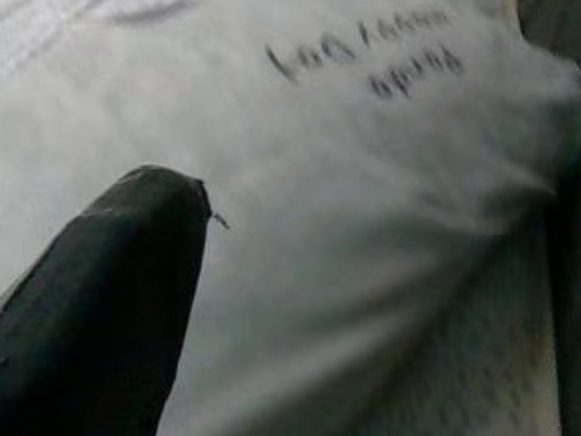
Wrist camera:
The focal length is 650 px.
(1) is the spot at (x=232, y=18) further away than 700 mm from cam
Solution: no
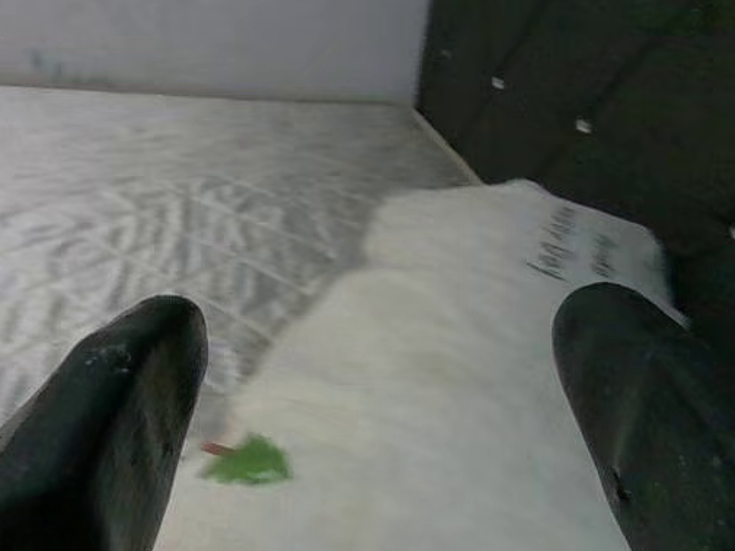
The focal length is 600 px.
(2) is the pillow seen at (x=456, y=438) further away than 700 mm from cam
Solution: no
